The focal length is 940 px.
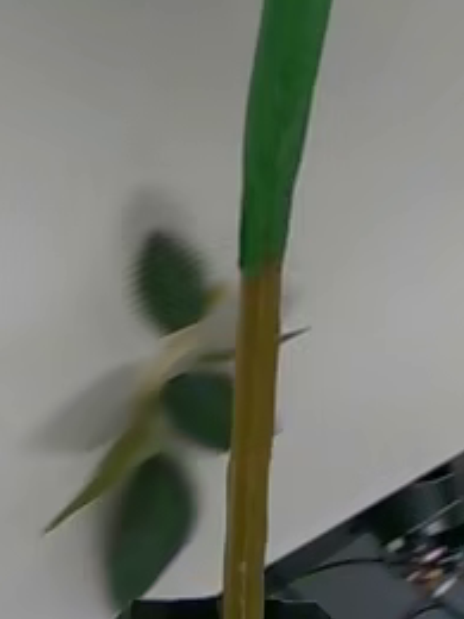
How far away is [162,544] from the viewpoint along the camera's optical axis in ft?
1.261

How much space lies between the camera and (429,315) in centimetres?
42.4

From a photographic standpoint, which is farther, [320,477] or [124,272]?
[320,477]

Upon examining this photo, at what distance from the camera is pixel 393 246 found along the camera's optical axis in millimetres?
402

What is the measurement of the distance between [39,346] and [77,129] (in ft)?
0.259

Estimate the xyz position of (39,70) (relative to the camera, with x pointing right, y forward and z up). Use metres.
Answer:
(-0.065, 0.307, 0.081)

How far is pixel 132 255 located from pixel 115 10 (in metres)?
0.089

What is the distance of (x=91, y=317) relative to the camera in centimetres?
34.5

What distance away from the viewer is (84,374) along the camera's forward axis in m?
0.352

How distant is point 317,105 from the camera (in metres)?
0.362

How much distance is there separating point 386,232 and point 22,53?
17.4 centimetres

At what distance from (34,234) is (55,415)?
0.070 m

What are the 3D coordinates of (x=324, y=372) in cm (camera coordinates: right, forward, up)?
(3.9, 40.6, -2.5)

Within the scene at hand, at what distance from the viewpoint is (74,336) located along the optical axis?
1.130 feet

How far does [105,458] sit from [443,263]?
6.69 inches

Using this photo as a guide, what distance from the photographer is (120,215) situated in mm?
338

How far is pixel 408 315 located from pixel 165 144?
144mm

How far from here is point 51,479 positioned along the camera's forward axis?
1.176 ft

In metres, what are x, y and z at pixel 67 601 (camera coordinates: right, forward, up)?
(-0.063, 0.378, -0.110)
